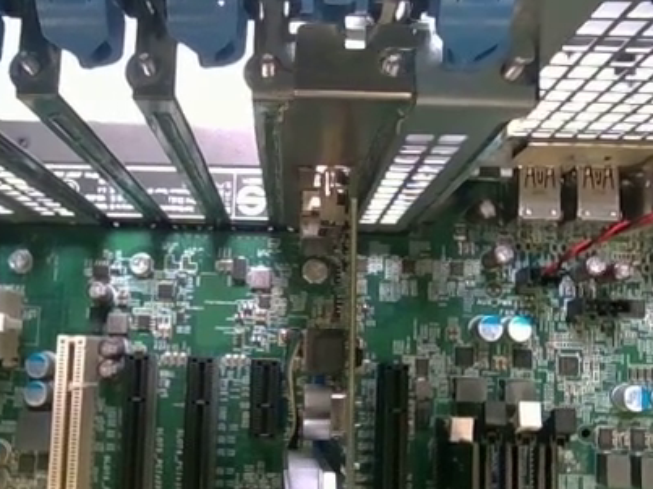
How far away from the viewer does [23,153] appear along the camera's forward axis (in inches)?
5.48

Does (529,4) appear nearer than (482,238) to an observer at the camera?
Yes

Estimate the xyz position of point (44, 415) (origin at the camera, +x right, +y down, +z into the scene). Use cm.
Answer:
(-9.2, 5.6, 19.7)

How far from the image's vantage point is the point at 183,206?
0.192 metres

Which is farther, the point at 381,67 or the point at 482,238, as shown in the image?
the point at 482,238

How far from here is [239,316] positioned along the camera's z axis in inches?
8.28

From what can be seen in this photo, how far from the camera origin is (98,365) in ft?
0.648

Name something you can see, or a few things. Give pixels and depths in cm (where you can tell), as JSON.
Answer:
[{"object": "gpu", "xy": [329, 379]}, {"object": "green motherboard", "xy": [650, 363], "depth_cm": 21.5}]

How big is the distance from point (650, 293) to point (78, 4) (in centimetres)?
19.7

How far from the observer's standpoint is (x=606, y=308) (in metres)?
0.211

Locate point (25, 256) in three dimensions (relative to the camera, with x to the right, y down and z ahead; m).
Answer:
(-0.103, 0.004, 0.208)

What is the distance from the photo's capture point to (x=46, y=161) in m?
0.147

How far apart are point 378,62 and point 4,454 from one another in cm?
17.2

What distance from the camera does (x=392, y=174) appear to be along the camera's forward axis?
151 mm

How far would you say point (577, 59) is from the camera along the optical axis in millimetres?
140

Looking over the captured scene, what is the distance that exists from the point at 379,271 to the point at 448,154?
0.085 metres

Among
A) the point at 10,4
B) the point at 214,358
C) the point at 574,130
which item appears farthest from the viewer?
the point at 214,358

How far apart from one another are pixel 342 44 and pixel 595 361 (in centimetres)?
15.3
